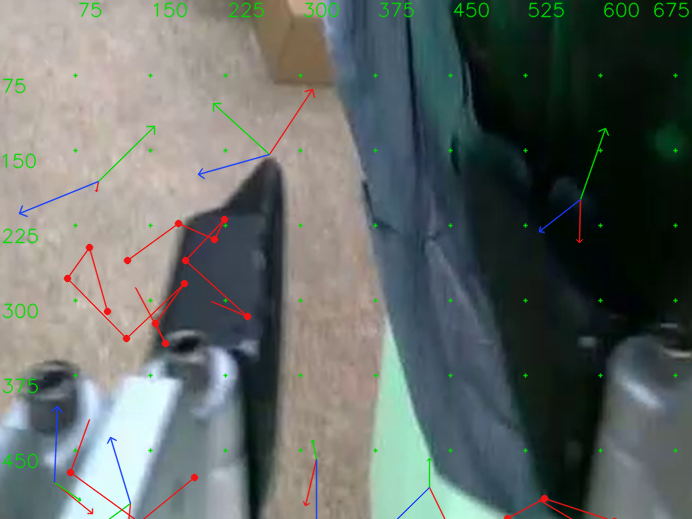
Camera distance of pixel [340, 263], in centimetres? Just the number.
51.6
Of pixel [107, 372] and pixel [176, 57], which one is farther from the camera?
pixel [176, 57]
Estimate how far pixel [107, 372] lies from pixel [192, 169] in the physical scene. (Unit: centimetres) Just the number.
14.5
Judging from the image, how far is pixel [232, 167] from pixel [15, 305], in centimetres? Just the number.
18.0
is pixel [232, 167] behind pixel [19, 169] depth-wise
Yes
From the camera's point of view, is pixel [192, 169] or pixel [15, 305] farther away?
pixel [192, 169]
